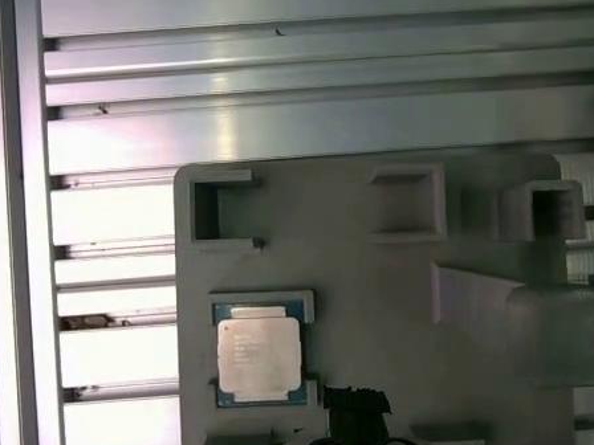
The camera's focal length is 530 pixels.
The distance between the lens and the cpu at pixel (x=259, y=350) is 27.6 cm.
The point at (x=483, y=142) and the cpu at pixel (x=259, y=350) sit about 17.0 cm from each other.
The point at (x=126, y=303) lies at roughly 30.0 cm from the camera.
